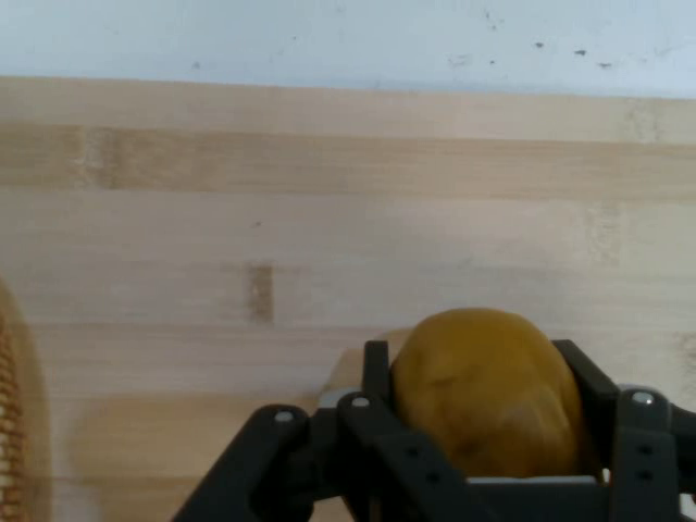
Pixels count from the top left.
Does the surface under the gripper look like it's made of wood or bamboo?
Yes, it does

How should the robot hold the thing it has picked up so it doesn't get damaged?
With a gentle, steady grip

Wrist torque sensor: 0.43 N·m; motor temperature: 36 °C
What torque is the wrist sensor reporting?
0.43 N·m

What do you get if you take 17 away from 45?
28

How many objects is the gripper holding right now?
Just one

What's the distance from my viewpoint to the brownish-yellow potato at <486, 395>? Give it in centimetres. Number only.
14.5

